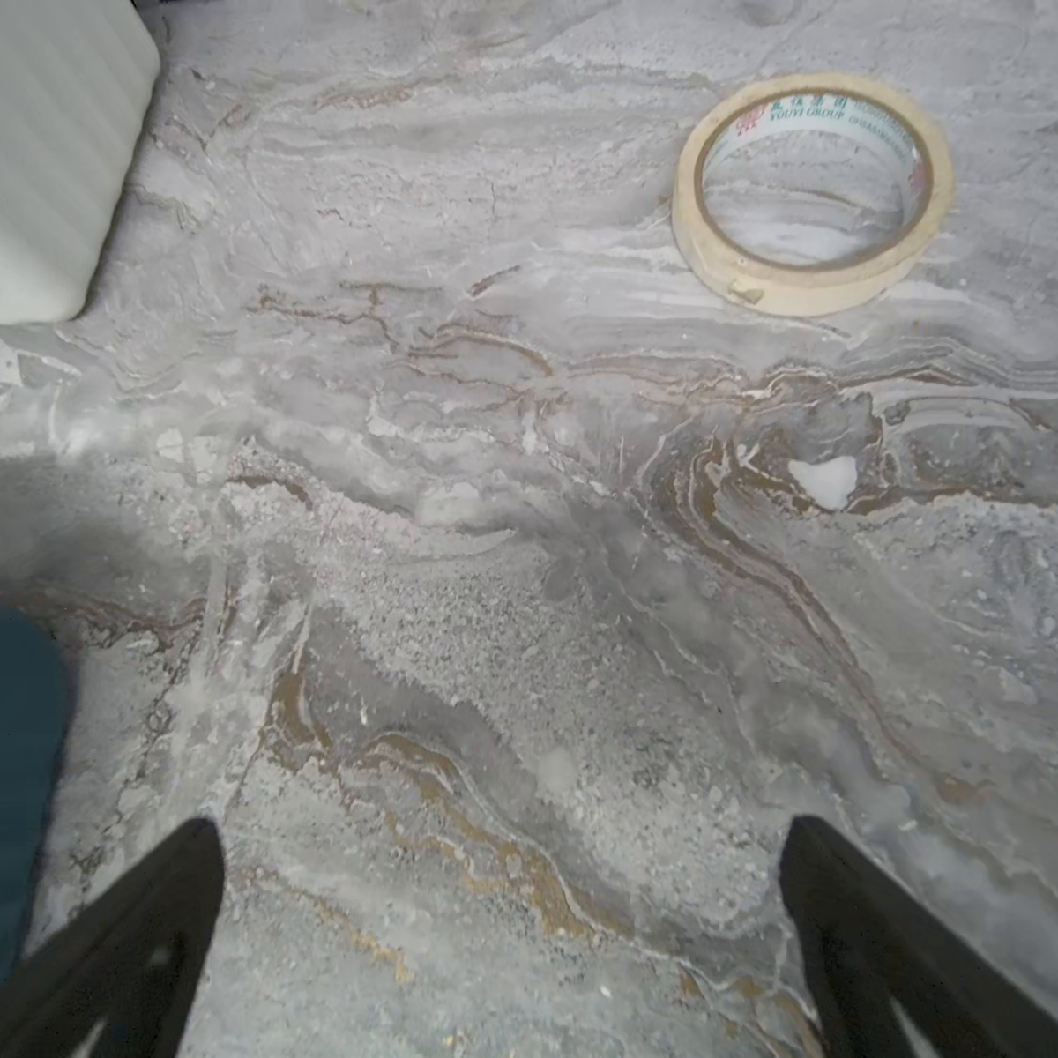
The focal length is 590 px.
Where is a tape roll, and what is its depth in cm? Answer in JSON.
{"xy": [844, 104], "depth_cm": 23.9}
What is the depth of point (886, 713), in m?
0.177
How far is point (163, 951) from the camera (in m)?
0.081
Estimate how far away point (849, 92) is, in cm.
23.5
